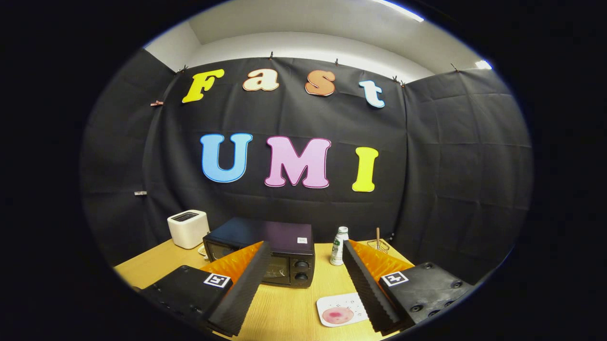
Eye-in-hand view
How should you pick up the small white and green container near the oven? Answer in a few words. Grip its sides gently, keep level
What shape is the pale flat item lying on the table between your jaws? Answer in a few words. Square with rounded corners
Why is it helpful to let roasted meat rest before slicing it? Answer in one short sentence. Resting helps the meat keep more of its juices when it is cut.
How far does the camera sit from the toaster oven at (279,239)? Approx. 42.4 centimetres
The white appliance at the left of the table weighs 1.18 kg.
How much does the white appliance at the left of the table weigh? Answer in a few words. 1.18 kg
Tell me the distance between the camera and pixel (227,89). Approx. 81.7 centimetres
What is the depth value of the white toaster at (188,228)? Approx. 49.6 centimetres
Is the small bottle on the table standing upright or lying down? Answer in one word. Upright
What depth would a depth sensor at the camera report for pixel (285,177)? Approx. 84.9 centimetres
